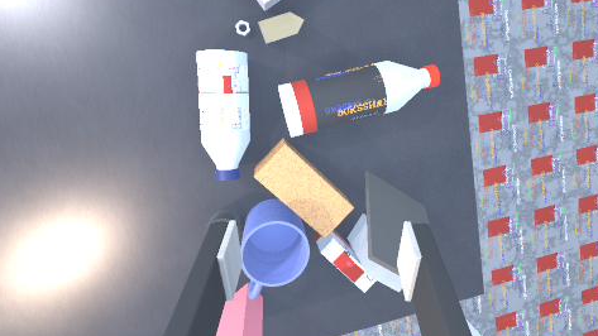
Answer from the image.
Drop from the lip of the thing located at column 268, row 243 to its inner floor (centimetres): 8
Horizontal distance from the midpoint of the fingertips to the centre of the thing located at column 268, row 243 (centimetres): 13
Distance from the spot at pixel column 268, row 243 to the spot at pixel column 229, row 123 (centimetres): 19
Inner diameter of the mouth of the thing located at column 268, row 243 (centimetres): 7
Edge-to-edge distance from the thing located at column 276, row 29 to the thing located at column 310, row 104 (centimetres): 6
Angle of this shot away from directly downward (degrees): 14
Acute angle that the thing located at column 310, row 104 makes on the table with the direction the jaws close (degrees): 14
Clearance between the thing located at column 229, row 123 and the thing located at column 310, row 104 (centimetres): 4
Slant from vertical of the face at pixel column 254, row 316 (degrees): 0
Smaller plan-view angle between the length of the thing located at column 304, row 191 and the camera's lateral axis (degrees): 44
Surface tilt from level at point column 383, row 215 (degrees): 63
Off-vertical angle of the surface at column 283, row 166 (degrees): 90
